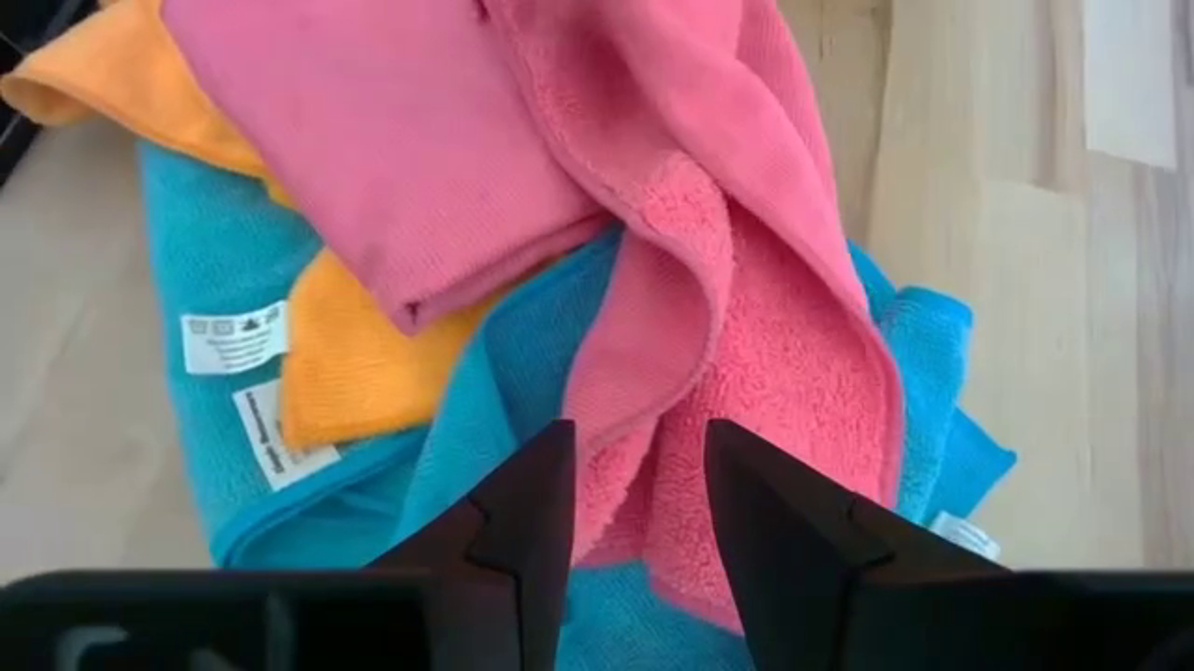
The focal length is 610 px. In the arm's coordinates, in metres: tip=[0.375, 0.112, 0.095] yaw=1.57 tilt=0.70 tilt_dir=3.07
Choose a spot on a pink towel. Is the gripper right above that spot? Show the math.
Pink towel: pixel (362, 86)
Where the gripper would land: (603, 497)
Error right in the image ≈ -0.081 m
Error up in the image ≈ 0.122 m
Image right, in the arm's axes = (cos(yaw), sin(yaw)) = (cos(1.57), sin(1.57)) = (0.001, 1.000)
Image up, in the arm's axes = (-sin(yaw), cos(yaw)) = (-1.000, 0.001)
Move = error right · image right + error up · image up = -0.081 · (0.001, 1.000) + 0.122 · (-1.000, 0.001) = (-0.122, -0.081) m
Goal = tip + move = (0.375, 0.112) + (-0.122, -0.081) = (0.253, 0.031) m
Length of the move = √((-0.122)² + (-0.081)²) = 0.146 m
Lined up (within 0.02 m)? 0.146 ≥ 0.02, so no
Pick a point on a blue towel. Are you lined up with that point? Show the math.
Blue towel: pixel (956, 463)
Where the gripper would land: (603, 497)
Error right in the image ≈ 0.126 m
Error up in the image ≈ 0.011 m
Image right, in the arm's axes = (cos(yaw), sin(yaw)) = (cos(1.57), sin(1.57)) = (0.001, 1.000)
Image up, in the arm's axes = (-sin(yaw), cos(yaw)) = (-1.000, 0.001)
Move = error right · image right + error up · image up = 0.126 · (0.001, 1.000) + 0.011 · (-1.000, 0.001) = (-0.011, 0.126) m
Goal = tip + move = (0.375, 0.112) + (-0.011, 0.126) = (0.364, 0.238) m
Length of the move = √((-0.011)² + 0.126²) = 0.126 m
Lined up (within 0.02 m)? 0.126 ≥ 0.02, so no
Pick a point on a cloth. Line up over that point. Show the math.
Cloth: pixel (109, 71)
Where the gripper would land: (603, 497)
Error right in the image ≈ -0.175 m
Error up in the image ≈ 0.139 m
Image right, in the arm's axes = (cos(yaw), sin(yaw)) = (cos(1.57), sin(1.57)) = (0.001, 1.000)
Image up, in the arm's axes = (-sin(yaw), cos(yaw)) = (-1.000, 0.001)
Move = error right · image right + error up · image up = -0.175 · (0.001, 1.000) + 0.139 · (-1.000, 0.001) = (-0.139, -0.175) m
Goal = tip + move = (0.375, 0.112) + (-0.139, -0.175) = (0.236, -0.063) m
Length of the move = √((-0.139)² + (-0.175)²) = 0.223 m
Lined up to begin with (within 0.02 m)? 0.223 ≥ 0.02, so no
